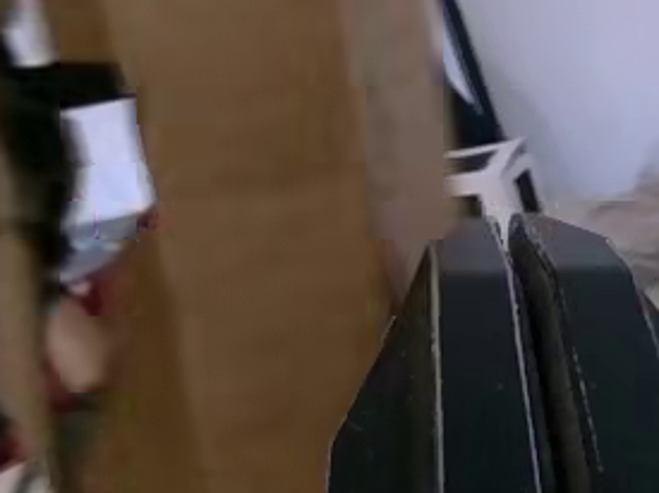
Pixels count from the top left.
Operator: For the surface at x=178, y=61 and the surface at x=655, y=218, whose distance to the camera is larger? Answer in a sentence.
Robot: Of the surface at x=178, y=61 and the surface at x=655, y=218, the more distant from the viewpoint is the surface at x=655, y=218.
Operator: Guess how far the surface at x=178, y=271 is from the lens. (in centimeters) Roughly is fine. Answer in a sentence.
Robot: From where the picture was taken, the surface at x=178, y=271 is about 10 cm away.
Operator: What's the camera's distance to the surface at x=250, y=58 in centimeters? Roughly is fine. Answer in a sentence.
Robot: The camera's distance to the surface at x=250, y=58 comes out to 9 cm.
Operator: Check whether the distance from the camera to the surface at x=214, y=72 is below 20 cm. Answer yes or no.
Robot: Yes.
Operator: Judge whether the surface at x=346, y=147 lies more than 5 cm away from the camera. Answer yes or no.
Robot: Yes.
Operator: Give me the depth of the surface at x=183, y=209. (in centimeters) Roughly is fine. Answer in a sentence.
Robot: The camera sees the surface at x=183, y=209 at a depth of 10 cm.
